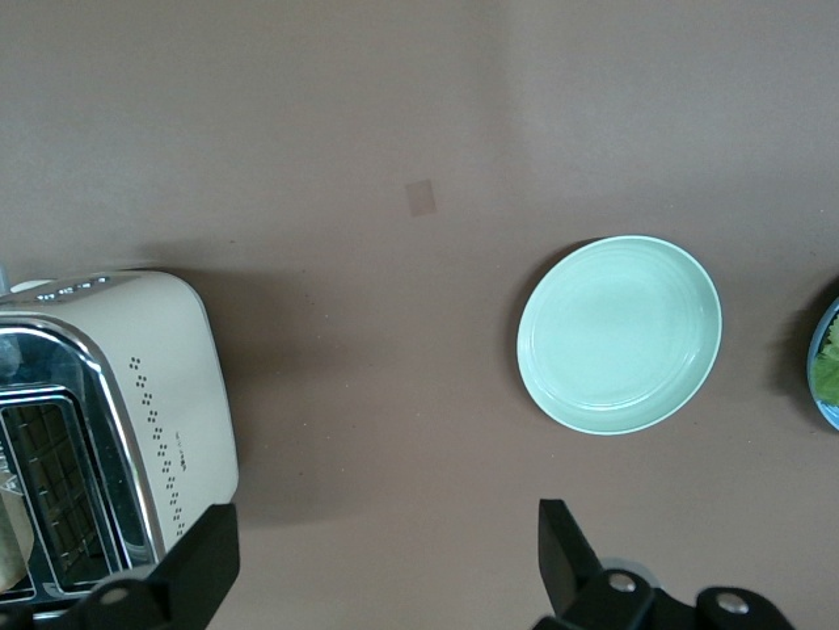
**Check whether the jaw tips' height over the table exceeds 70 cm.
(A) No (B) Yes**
A

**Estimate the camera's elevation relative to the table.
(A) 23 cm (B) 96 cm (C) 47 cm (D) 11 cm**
C

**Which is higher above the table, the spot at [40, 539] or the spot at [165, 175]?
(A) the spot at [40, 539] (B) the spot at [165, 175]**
A

